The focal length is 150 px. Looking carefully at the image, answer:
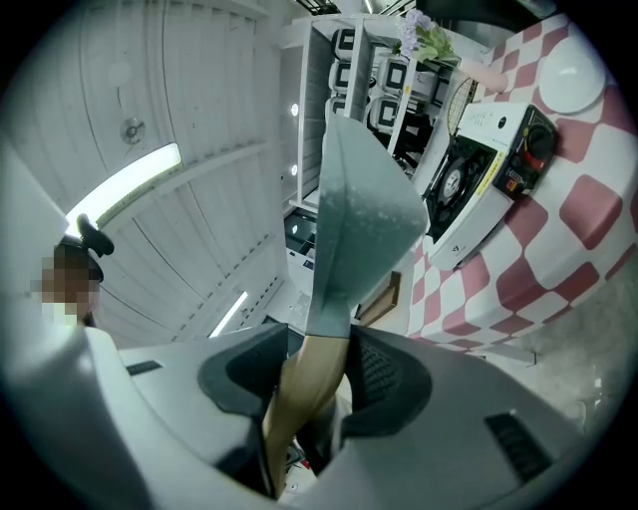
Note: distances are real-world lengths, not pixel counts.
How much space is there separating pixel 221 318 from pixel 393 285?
346.3 centimetres

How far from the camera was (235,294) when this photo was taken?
2.95m

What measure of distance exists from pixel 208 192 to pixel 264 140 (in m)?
1.12

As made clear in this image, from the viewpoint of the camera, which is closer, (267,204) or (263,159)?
(263,159)

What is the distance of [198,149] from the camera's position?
119.3cm

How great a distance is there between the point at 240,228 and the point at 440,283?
8.927ft

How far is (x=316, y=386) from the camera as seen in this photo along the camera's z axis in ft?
0.22

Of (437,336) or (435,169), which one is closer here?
(437,336)

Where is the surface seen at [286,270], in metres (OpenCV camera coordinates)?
(-1.010, 0.508, 4.684)

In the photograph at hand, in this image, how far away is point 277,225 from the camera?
128.15 inches

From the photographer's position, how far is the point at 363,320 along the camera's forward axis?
347.9 centimetres

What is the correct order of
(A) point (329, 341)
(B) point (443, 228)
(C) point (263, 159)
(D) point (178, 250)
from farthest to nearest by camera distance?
(C) point (263, 159) > (D) point (178, 250) > (B) point (443, 228) > (A) point (329, 341)

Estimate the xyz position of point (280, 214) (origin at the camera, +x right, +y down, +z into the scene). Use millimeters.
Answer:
(-805, -847, 3090)

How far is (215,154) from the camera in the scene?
1415 millimetres

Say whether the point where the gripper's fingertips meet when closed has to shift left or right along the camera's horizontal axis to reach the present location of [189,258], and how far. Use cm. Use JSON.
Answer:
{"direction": "left", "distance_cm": 172.8}

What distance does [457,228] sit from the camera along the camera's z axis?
0.21 meters

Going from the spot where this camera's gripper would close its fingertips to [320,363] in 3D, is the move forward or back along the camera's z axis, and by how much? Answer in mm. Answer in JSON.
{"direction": "back", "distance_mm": 37}

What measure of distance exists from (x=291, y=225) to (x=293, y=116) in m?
3.99

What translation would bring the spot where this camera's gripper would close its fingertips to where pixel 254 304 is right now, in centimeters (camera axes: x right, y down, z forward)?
(-176.6, 133.6, 378.5)

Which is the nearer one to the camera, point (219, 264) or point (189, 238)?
point (189, 238)

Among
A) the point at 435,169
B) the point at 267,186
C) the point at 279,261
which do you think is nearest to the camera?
the point at 435,169

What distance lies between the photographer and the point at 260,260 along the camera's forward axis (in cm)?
336.6

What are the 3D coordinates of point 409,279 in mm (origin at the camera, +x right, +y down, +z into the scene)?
(1450, 400, 2181)

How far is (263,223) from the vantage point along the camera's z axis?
2936mm

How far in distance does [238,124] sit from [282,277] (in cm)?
410.2

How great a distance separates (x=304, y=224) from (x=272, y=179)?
3814 mm

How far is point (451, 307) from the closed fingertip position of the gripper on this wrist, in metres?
0.32
